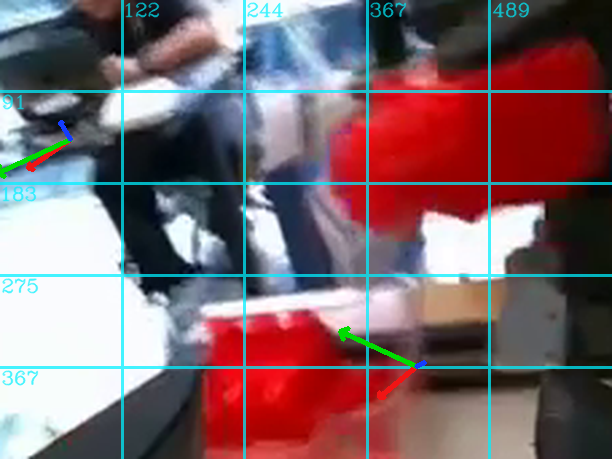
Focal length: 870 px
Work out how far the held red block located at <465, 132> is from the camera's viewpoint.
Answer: approximately 0.6 feet
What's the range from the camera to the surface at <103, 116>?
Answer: approximately 6.7 feet
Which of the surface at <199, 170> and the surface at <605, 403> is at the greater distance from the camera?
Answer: the surface at <199, 170>
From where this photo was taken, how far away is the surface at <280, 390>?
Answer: approximately 2.0 feet
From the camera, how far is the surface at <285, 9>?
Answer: approximately 11.3 feet
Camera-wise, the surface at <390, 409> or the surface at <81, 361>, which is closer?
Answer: the surface at <390, 409>
